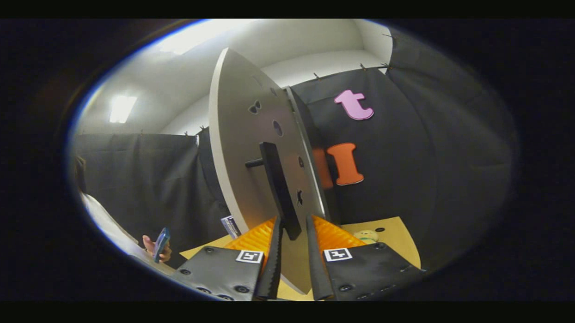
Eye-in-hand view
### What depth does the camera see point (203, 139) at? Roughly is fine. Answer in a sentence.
Point (203, 139) lies at roughly 1395 millimetres from the camera.

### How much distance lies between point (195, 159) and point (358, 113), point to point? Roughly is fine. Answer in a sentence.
From point (195, 159) to point (358, 113) it is 1465 millimetres.

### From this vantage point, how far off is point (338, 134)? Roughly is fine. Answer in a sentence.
Point (338, 134) appears at a camera distance of 799 millimetres.

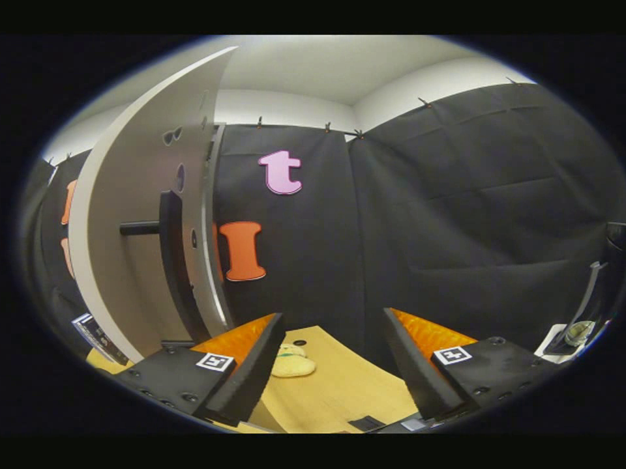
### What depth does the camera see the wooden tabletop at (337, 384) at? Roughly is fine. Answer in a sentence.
The wooden tabletop at (337, 384) lies at roughly 476 millimetres from the camera.

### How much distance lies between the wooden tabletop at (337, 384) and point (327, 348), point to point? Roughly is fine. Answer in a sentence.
From the wooden tabletop at (337, 384) to point (327, 348) it is 207 millimetres.

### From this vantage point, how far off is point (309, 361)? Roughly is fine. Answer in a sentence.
Point (309, 361) appears at a camera distance of 575 millimetres.

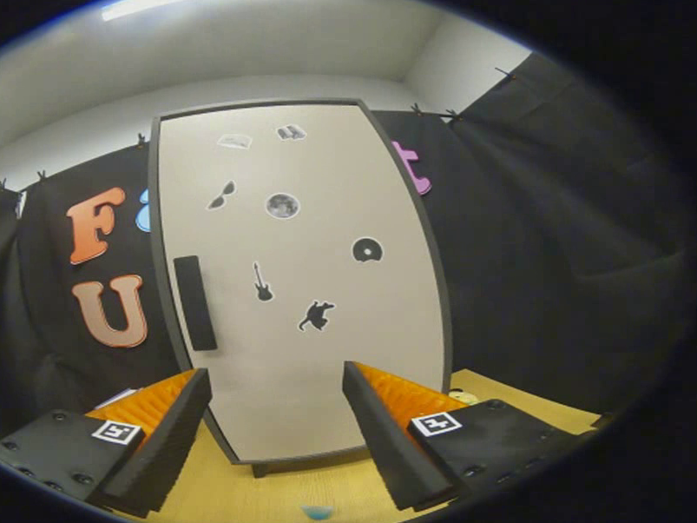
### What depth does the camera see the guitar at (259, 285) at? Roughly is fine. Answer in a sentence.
The guitar at (259, 285) lies at roughly 363 millimetres from the camera.

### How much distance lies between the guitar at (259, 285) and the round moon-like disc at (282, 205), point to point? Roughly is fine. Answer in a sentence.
From the guitar at (259, 285) to the round moon-like disc at (282, 205) it is 136 millimetres.

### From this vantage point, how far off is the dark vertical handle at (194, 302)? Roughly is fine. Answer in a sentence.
The dark vertical handle at (194, 302) appears at a camera distance of 321 millimetres.

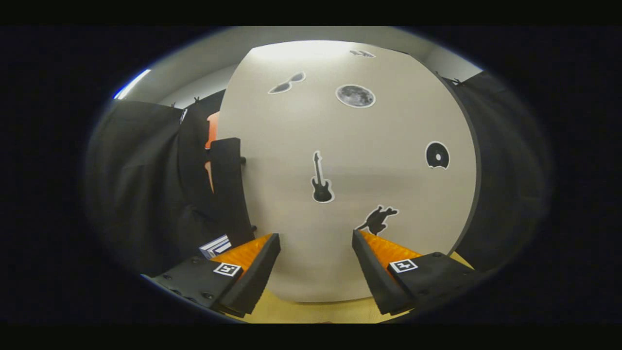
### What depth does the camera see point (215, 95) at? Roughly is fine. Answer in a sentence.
Point (215, 95) lies at roughly 800 millimetres from the camera.

